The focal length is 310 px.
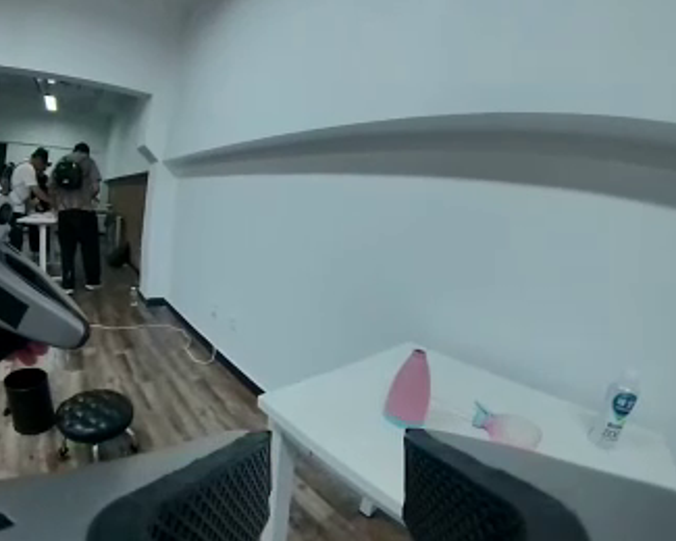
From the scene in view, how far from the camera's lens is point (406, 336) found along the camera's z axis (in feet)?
3.573

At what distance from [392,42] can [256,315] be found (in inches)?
58.69

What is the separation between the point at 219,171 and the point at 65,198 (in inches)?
83.42

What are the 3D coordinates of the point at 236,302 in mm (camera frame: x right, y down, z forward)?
(-651, 204, 1954)

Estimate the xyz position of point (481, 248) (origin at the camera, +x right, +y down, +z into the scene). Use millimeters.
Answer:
(437, -68, 910)

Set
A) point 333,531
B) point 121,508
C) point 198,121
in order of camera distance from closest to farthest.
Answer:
point 121,508
point 333,531
point 198,121

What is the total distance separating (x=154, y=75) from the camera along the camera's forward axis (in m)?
2.587

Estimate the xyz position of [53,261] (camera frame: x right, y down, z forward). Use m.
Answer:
(-3.755, -0.145, 3.333)

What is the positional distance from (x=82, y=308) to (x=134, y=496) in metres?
3.469

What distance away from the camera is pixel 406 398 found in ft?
1.799

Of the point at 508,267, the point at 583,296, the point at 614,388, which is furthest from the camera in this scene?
the point at 508,267

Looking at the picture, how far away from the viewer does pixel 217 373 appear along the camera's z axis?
1.991 meters

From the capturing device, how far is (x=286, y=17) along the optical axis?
141.3cm

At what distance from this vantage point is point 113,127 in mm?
4350

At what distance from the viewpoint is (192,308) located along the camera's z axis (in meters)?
2.504

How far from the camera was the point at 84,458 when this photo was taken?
3.285 feet

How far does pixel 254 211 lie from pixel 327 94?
33.61 inches

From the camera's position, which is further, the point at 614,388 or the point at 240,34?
the point at 240,34

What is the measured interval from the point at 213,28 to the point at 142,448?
9.641ft

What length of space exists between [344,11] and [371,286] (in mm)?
1166

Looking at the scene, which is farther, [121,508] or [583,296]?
[583,296]

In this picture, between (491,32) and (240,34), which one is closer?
(491,32)

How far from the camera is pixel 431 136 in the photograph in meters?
1.030
